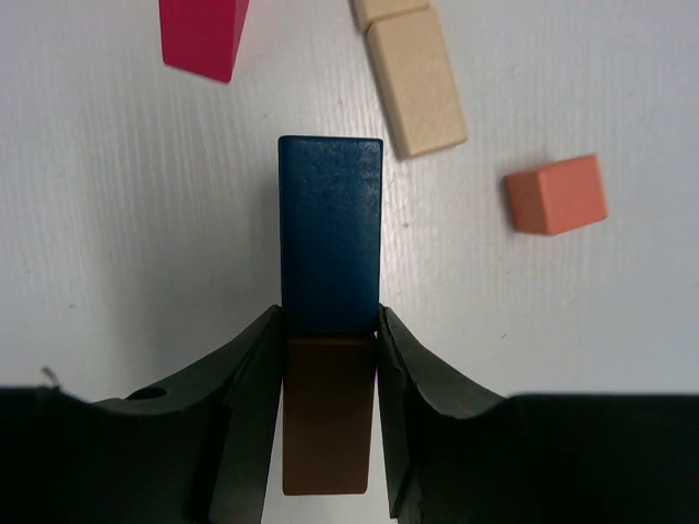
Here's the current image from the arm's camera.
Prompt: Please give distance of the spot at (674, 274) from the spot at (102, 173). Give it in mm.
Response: 293 millimetres

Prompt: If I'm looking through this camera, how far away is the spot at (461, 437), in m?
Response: 0.046 metres

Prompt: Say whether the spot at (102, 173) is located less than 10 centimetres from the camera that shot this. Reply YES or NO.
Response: NO

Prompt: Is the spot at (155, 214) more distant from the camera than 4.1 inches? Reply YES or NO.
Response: YES

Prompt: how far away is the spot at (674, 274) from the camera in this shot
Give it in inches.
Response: 9.1 inches

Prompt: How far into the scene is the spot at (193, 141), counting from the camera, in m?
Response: 0.190 metres

